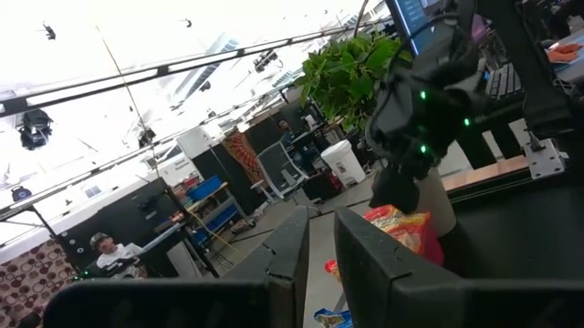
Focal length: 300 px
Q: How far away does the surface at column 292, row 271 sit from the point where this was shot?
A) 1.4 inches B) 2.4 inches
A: B
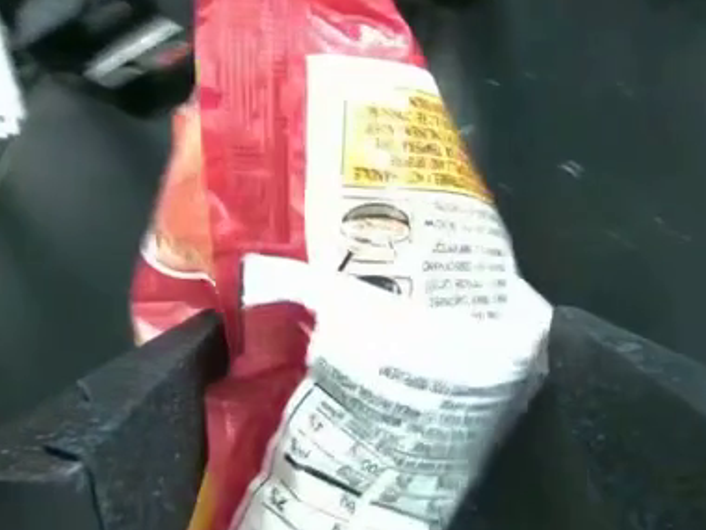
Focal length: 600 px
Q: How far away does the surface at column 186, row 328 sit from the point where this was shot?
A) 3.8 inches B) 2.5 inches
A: A
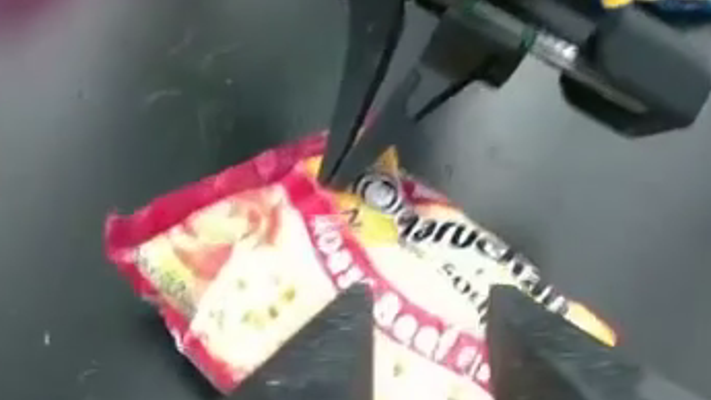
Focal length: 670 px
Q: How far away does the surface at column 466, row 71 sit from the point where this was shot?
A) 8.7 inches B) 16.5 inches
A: A
